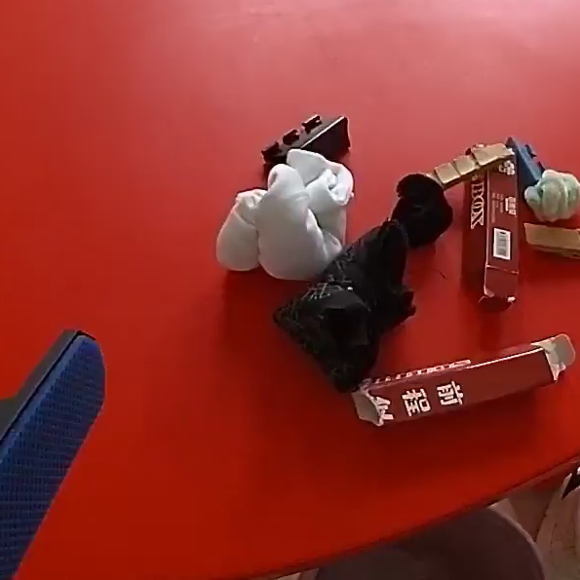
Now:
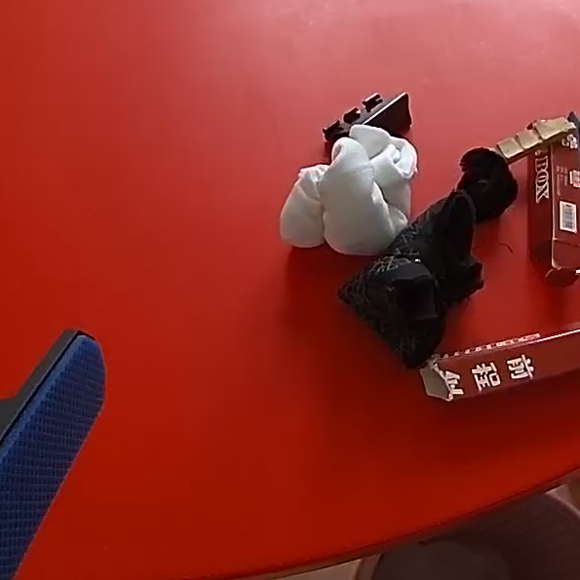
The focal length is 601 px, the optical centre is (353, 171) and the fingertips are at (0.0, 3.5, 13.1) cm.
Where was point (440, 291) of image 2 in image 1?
[372, 318]
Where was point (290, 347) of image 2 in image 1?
[228, 368]
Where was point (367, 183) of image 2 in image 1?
[302, 210]
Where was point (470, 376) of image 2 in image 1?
[400, 402]
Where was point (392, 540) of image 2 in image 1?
[328, 557]
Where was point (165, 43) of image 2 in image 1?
[112, 55]
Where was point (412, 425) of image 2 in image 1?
[345, 448]
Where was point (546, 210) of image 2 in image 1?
[480, 236]
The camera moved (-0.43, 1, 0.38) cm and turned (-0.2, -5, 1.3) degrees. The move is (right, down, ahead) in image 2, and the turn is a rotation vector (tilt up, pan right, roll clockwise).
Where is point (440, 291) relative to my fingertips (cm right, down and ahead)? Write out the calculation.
In image 1: (372, 318)
Lens distortion: small
With the camera's turn undone = (372, 318) rotated by (0.2, 5, -1.3) degrees = (428, 316)
Disparity in y = 316 - 291 = 25 px
Pixels from centre = 316 - 171 = 145 px
Depth = (focal length × move down - pixels from centre × move ahead) / disparity = (601 × 1 - 145 × 0.38) / 25 = (601 - 55.1) / 25 = 545.9 / 25 = 21.8 cm
Right of the camera ≈ 3.2 cm
Down from the camera ≈ 4.5 cm
From the fingertips = (right, down, depth) - fingertips = (3.2, 4.5, 21.8) - (0.0, 3.5, 13.1) = (3.2, 1.0, 8.7) cm
Between the fingers? no
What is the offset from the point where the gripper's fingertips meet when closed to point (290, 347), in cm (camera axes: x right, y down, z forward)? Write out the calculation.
In image 1: (228, 368)
Lens distortion: too large to triangulate
Estimated depth ≈ 22.5 cm
Right of the camera ≈ -2.4 cm
Down from the camera ≈ 6.8 cm
From the fingertips = (right, down, depth) - fingertips = (-2.4, 6.8, 22.5) - (0.0, 3.5, 13.1) = (-2.4, 3.3, 9.4) cm
Between the fingers? no
